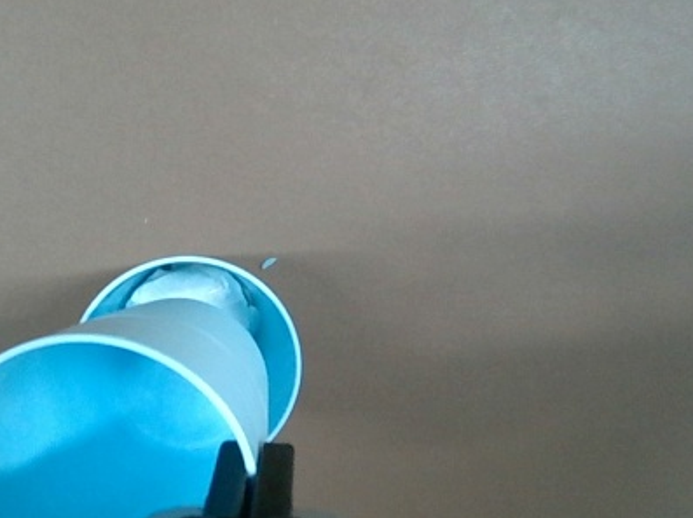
* **range to the surface at (426, 28):** 30.6 cm
* **direct distance the surface at (590, 77)–the held blue cup located at (95, 436):** 26.8 cm
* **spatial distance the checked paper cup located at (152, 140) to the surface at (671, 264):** can't see any checked paper cup
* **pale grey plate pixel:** no pale grey plate in this image
* **the surface at (583, 307) ↔ the surface at (39, 489) distance:** 26.1 cm
